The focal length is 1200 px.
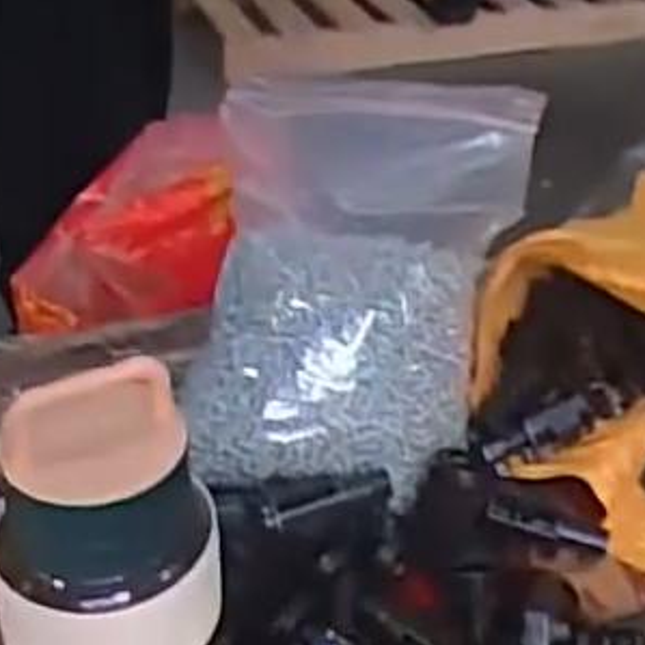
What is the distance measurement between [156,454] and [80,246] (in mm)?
476

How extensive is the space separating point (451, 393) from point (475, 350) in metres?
0.028

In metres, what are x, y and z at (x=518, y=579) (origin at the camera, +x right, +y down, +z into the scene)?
(0.077, 0.100, 0.470)

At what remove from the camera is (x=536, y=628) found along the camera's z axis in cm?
42.8

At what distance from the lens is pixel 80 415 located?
402 millimetres

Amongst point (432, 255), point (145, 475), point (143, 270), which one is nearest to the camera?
point (145, 475)

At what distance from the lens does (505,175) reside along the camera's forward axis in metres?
0.567

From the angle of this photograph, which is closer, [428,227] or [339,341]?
[339,341]

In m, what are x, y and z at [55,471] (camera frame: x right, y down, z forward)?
(-0.084, 0.047, 0.382)

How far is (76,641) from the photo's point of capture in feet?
1.310

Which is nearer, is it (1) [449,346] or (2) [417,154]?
(1) [449,346]

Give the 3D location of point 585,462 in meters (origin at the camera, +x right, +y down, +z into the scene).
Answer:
(0.114, 0.061, 0.519)

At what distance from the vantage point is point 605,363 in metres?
0.547

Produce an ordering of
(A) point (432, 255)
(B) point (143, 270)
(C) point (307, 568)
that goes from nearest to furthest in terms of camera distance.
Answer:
(C) point (307, 568) → (A) point (432, 255) → (B) point (143, 270)

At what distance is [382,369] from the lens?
1.616 ft

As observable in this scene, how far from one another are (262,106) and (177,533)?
0.197 metres

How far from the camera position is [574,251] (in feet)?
1.666

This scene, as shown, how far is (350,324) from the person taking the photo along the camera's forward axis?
492 millimetres

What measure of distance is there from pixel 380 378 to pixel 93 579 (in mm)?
153

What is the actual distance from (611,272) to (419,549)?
0.463ft

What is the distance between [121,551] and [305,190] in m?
0.221

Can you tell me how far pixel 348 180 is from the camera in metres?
0.555

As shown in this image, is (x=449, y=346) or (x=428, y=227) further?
(x=428, y=227)
